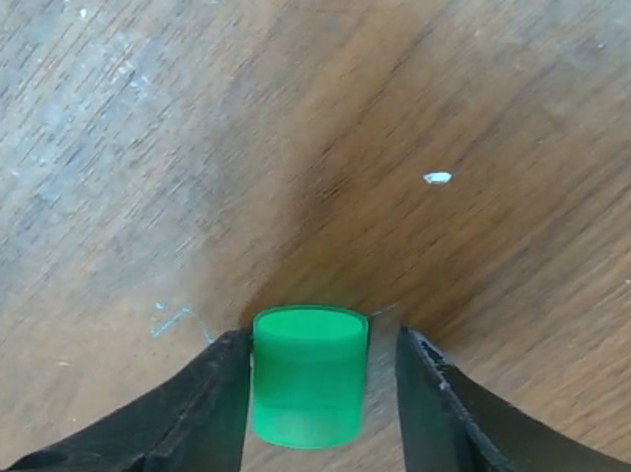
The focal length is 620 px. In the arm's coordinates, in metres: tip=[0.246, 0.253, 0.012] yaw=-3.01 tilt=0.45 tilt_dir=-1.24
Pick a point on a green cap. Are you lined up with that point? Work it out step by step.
Green cap: at (309, 348)
Spot straight below the gripper: (321, 346)
Error right in the image: about -0.001 m
Error up in the image: about 0.005 m
Image right, in the arm's axes = (cos(yaw), sin(yaw)) = (cos(-3.01), sin(-3.01)) = (-0.991, -0.131)
Image up, in the arm's axes = (-sin(yaw), cos(yaw)) = (0.131, -0.991)
Move = error right * image right + error up * image up = -0.001 * (-0.991, -0.131) + 0.005 * (0.131, -0.991) = (0.002, -0.005) m
Goal = tip + move = (0.246, 0.253) + (0.002, -0.005) = (0.248, 0.248) m
Length of the move = sqrt(0.002^2 + (-0.005)^2) = 0.005 m
Lined up (within 0.02 m)? 0.005 < 0.02, so yes
